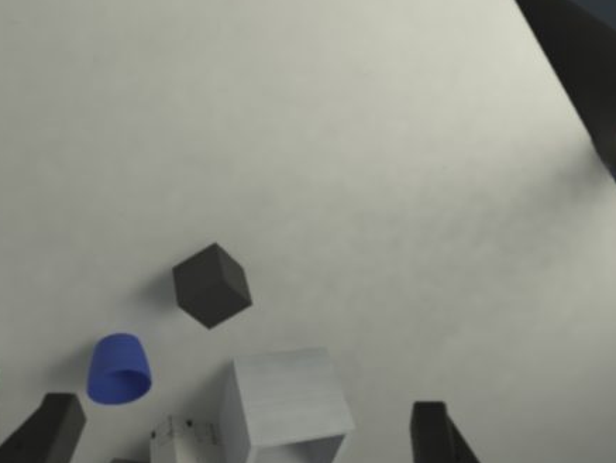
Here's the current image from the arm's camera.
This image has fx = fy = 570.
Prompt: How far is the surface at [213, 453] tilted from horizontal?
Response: About 90 degrees

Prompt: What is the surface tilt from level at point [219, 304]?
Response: About 0 degrees

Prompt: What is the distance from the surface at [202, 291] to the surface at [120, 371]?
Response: About 0.140 m

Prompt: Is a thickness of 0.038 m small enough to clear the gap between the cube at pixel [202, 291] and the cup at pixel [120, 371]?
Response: Yes

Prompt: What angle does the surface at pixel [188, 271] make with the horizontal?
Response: About 90 degrees

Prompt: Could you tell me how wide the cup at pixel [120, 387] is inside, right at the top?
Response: About 0.047 m

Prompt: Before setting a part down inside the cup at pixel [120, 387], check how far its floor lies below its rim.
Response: About 0.032 m

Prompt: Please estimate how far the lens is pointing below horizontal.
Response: About 43 degrees

